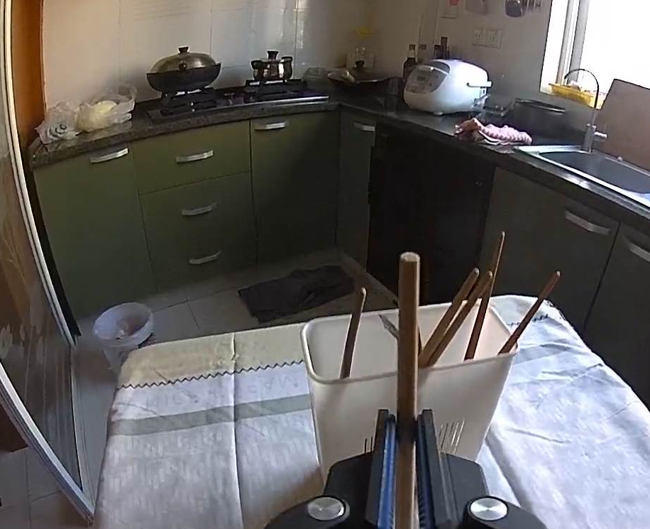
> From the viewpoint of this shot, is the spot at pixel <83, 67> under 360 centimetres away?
yes
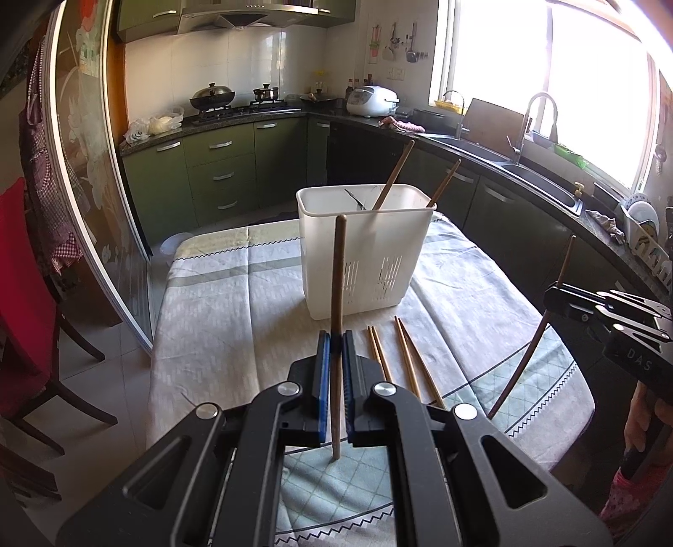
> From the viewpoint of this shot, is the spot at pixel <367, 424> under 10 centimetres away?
yes
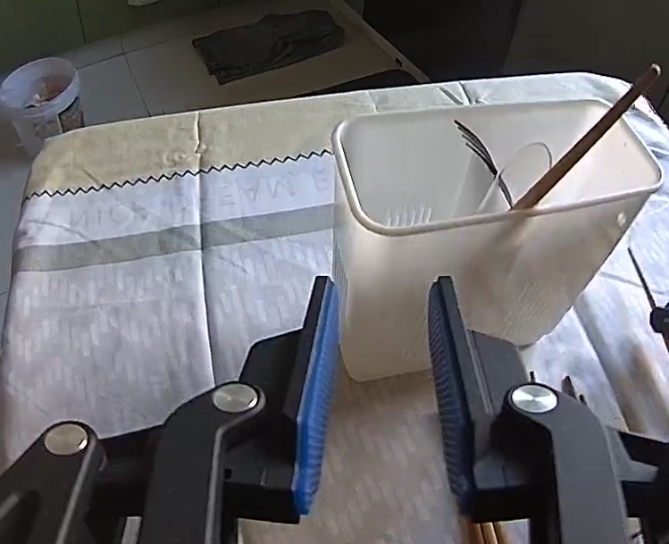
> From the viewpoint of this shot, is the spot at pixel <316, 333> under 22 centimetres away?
yes
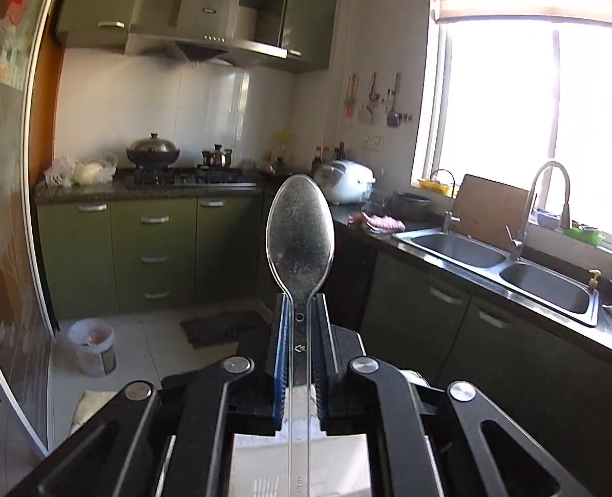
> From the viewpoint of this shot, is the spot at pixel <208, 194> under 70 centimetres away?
no
